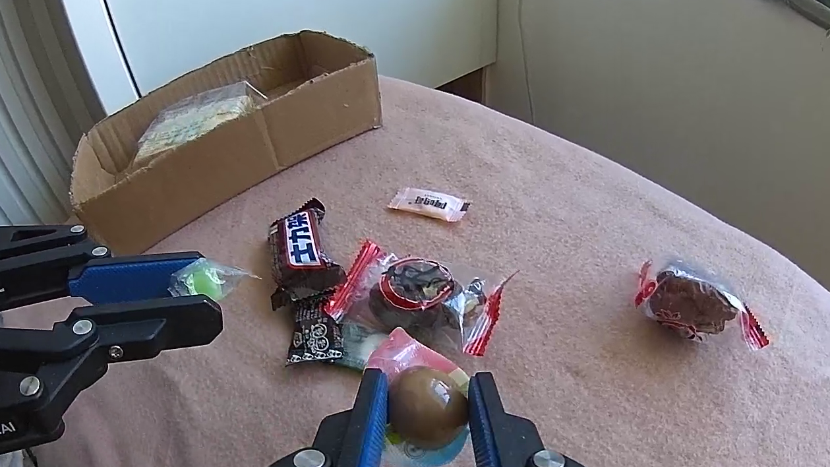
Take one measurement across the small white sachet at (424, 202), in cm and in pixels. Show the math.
Real span ≈ 4.8 cm
Opposite edges: (395, 195), (466, 212)
Span in the image = √((466 − 395)² + (212 − 195)²) = 73 px
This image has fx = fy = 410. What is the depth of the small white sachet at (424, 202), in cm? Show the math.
Distance = focal length × real span / span in the image = 410 × 4.8 / 73 = 27.0 cm
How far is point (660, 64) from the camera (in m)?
0.473
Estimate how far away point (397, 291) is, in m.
0.179
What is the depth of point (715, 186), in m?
0.512
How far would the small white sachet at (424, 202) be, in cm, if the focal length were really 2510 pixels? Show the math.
Distance = focal length × real span / span in the image = 2510 × 4.8 / 73 = 165.0 cm
